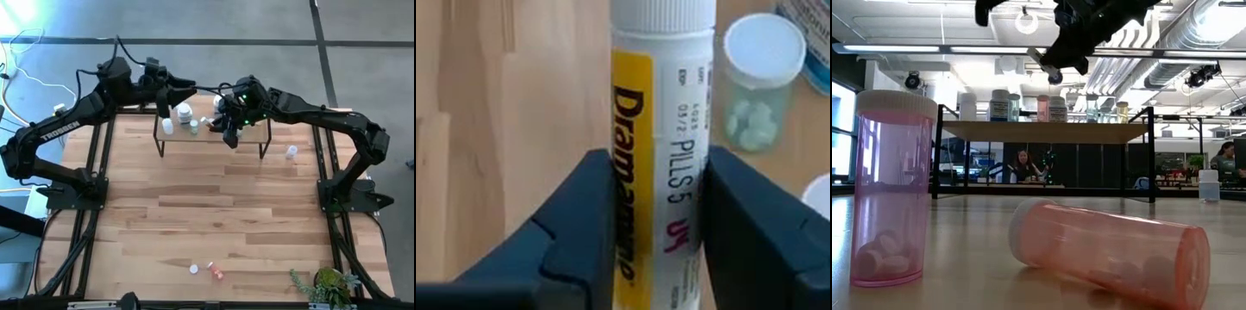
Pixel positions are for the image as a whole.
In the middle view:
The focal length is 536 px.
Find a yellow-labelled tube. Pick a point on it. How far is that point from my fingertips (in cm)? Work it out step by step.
Where the fingertips would meet: pixel (659, 170), depth ≈ 10.9 cm
Yellow-labelled tube: pixel (659, 178), depth ≈ 9.4 cm
Ahead = object depth - fingertip depth = 9.4 - 10.9 = -1.5 cm
Right of the fingertips ≈ -0.1 cm
Down from the fingertips ≈ -0.1 cm
Straight-line distance = sqrt(ahead^2 + right^2 + down^2) = sqrt((-1.5)^2 + (-0.1)^2 + (-0.1)^2) = 1.5 cm
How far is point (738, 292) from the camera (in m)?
0.077
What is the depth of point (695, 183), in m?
0.095
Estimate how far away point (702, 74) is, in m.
0.091
